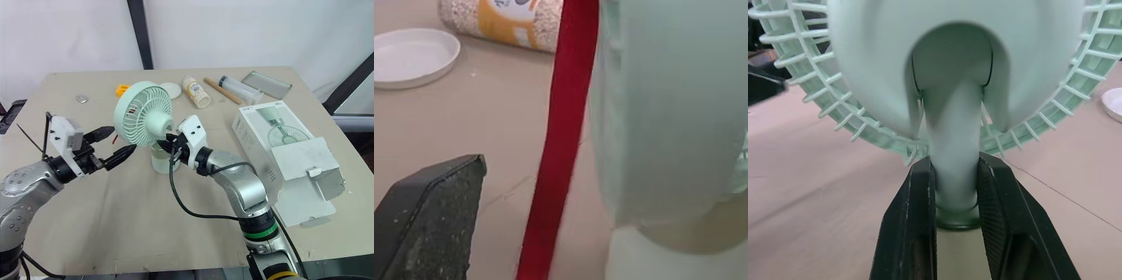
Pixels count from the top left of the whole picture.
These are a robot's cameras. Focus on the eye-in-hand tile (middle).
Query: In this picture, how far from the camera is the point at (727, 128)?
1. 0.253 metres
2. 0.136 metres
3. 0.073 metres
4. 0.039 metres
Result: 3. 0.073 metres
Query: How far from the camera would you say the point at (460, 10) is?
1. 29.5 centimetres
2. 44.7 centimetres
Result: 2. 44.7 centimetres
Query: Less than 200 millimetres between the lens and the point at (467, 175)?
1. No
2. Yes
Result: 2. Yes
